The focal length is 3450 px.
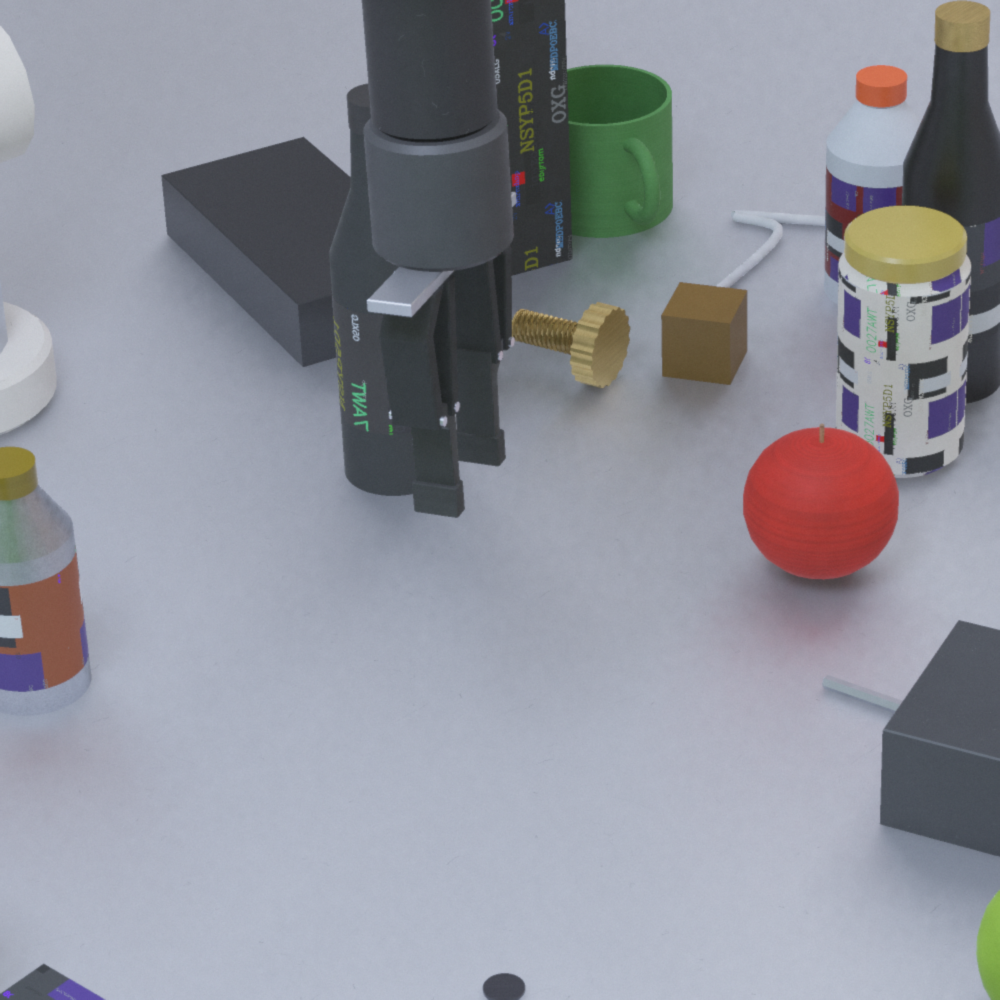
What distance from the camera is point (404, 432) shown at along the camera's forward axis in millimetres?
1894

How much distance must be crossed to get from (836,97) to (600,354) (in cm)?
41.7

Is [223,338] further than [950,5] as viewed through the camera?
Yes

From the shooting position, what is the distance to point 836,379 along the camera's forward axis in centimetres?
200.5

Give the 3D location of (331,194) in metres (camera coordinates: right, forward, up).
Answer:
(-0.104, 2.132, 0.189)

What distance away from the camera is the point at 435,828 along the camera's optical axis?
166.0cm

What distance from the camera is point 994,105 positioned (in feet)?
7.551

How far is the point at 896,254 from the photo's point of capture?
6.044ft

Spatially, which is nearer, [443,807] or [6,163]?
[443,807]

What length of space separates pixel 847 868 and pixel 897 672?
0.163 m

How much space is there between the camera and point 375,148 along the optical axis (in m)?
1.534

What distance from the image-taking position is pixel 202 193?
2.140 meters

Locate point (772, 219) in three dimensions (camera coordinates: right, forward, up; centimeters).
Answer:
(17.1, 216.3, 17.6)

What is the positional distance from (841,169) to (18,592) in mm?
594

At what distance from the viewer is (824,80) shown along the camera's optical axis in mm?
2343

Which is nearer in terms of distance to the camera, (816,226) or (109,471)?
(109,471)

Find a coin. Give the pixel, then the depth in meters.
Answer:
(504, 987), 1.556 meters

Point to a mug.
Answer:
(619, 150)

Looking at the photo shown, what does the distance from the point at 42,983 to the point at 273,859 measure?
168 mm
